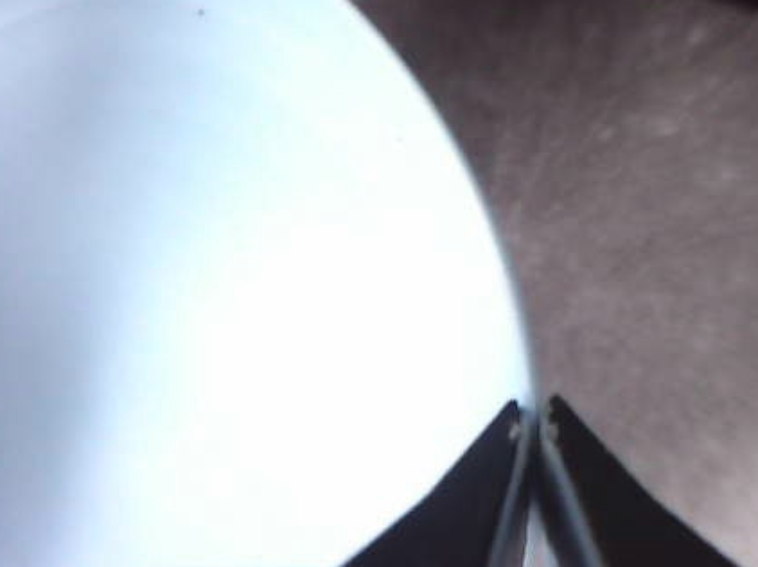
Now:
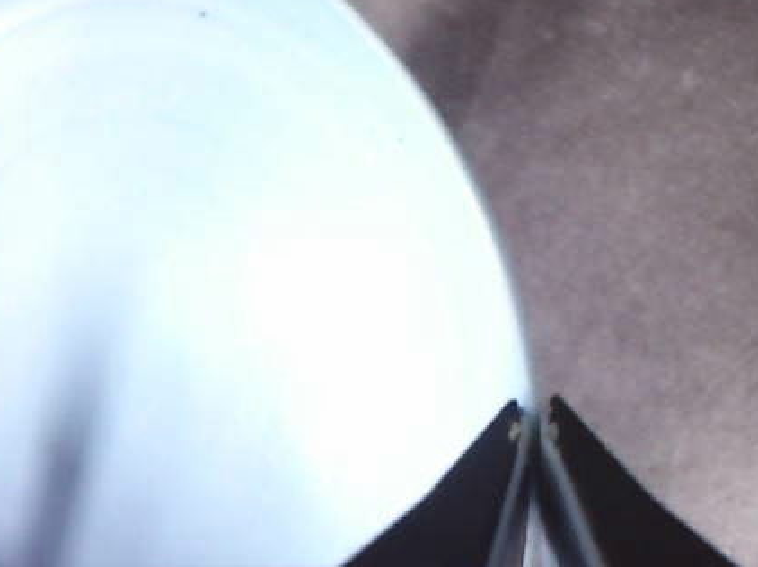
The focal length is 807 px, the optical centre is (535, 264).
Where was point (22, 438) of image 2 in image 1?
out of view
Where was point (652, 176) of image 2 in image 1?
[740, 305]
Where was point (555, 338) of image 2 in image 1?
hidden
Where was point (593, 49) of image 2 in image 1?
[665, 145]
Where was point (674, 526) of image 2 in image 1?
on the gripper
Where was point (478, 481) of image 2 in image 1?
on the gripper
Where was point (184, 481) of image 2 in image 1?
out of view
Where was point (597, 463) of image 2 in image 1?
on the gripper
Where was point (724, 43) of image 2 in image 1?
out of view
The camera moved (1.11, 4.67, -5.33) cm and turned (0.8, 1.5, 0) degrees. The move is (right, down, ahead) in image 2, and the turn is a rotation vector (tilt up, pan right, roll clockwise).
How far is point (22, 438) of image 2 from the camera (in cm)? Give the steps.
In image 1: out of view, so can't triangulate
Depth by eye ≈ 19.9 cm
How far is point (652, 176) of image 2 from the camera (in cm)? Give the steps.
In image 1: (740, 305)
Lens distortion: small
Corrected for the turn = (740, 305) rotated by (-0.8, -1.5, 0) degrees = (718, 316)
Shift in y = 316 - 176 = 140 px
Pixels from centre = 316 - 264 = 52 px
Depth = (focal length * move down - pixels from centre * move ahead) / shift = (807 * 4.67 - 52 * (-5.33)) / 140 = (3768.69 - (-277.16)) / 140 = 4045.85 / 140 = 28.9 cm
